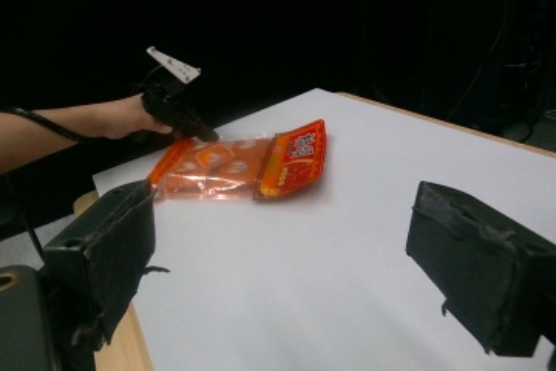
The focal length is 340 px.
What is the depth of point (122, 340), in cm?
30.5
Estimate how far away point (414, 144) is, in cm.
48.4
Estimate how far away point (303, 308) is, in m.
0.30
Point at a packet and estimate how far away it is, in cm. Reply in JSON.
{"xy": [258, 167], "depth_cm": 49.7}
